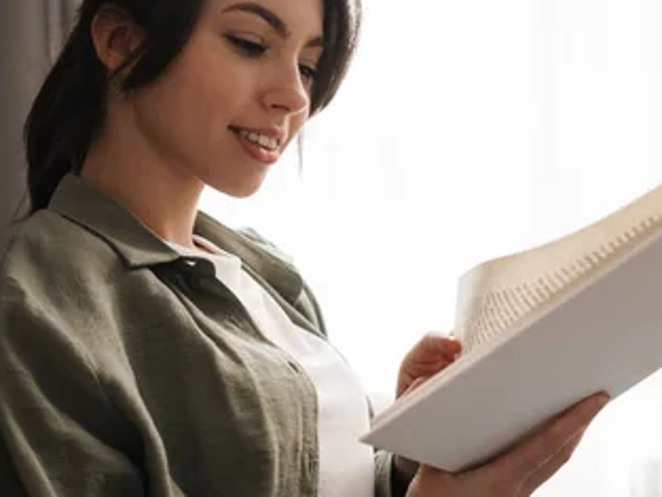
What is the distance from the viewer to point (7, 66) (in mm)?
1436

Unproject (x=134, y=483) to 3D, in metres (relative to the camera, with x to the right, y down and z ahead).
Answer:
(-0.13, 0.15, 0.80)

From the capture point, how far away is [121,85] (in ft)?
3.32

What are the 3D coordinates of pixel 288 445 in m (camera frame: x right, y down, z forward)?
(-0.03, 0.15, 0.91)

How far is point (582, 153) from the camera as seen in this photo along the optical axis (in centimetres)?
193

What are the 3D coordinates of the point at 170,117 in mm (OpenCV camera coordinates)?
(-133, -109, 1008)

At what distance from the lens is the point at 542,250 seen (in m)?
0.78

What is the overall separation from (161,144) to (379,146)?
0.79 m

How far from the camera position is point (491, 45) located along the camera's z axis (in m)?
1.87

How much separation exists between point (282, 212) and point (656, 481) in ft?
2.61

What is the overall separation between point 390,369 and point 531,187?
36 centimetres

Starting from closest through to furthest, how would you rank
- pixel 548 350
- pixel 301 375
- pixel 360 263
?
pixel 548 350 → pixel 301 375 → pixel 360 263

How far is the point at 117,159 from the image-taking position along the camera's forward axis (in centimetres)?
103

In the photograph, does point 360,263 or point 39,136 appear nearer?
point 39,136

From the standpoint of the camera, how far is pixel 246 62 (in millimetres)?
1010

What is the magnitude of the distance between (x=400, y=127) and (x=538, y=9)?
0.31 meters

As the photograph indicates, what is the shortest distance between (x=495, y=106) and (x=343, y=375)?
91cm

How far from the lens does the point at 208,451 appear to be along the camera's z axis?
863mm

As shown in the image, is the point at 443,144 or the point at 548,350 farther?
the point at 443,144

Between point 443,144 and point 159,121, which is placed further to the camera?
point 443,144

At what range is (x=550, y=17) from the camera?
6.22 ft

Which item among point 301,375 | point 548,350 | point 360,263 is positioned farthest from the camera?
point 360,263

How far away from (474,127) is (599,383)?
1.10 meters
